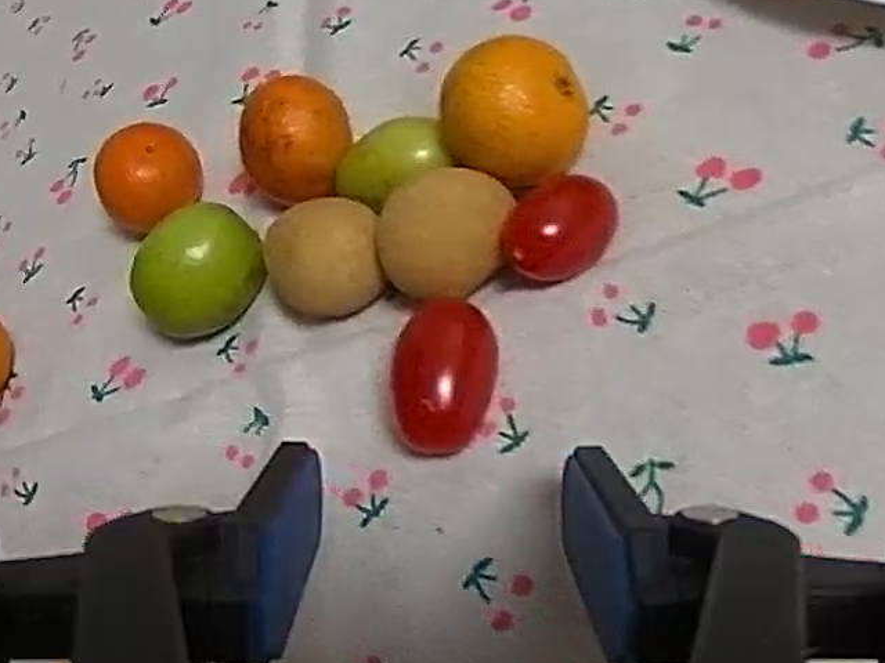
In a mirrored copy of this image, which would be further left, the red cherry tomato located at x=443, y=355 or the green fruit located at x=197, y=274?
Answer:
the red cherry tomato
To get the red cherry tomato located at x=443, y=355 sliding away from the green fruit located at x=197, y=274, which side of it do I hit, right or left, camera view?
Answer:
left
